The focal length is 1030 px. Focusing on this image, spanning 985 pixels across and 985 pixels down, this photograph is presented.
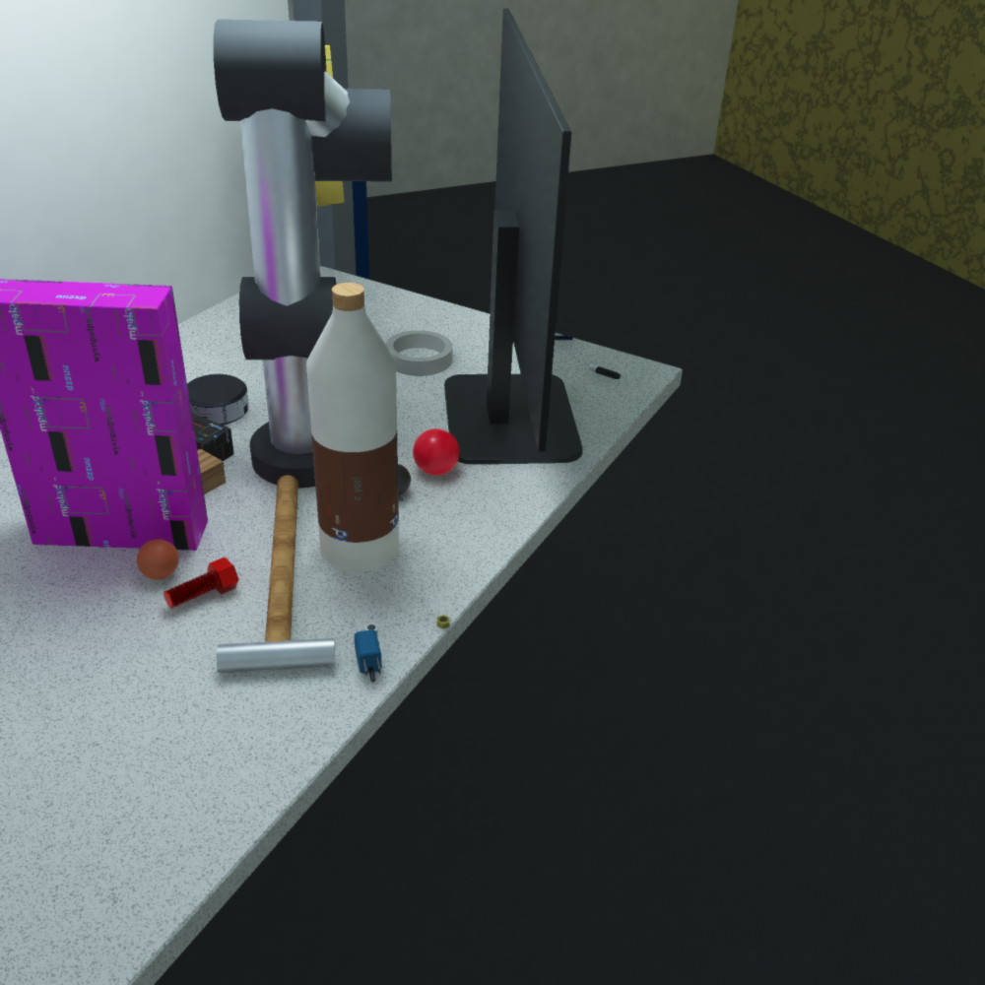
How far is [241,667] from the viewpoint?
0.977 metres

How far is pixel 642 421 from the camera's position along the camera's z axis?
142.9cm

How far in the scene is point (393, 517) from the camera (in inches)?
43.62

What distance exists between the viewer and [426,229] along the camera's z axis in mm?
4100

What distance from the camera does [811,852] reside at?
1.796 meters

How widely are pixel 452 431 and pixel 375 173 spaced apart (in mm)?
360

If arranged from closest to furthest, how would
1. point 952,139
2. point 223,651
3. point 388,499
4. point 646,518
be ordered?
point 223,651 < point 388,499 < point 646,518 < point 952,139

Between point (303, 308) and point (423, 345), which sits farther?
point (423, 345)

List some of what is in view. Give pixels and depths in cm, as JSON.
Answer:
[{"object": "plug", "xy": [367, 653], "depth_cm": 98.0}, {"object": "bottle", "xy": [355, 436], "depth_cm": 101.8}]

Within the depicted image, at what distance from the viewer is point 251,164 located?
1.059 m

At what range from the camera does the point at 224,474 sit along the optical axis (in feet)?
4.054

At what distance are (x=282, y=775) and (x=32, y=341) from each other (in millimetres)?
479

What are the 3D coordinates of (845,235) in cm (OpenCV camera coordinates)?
(144.9, -105.3, 421.6)

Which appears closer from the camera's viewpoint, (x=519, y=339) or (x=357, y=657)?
(x=357, y=657)

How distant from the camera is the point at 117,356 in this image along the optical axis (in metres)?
0.996

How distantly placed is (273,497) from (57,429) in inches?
10.35

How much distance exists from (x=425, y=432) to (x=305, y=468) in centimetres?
15.0

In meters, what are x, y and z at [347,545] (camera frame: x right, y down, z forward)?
(-0.155, 0.056, 1.098)
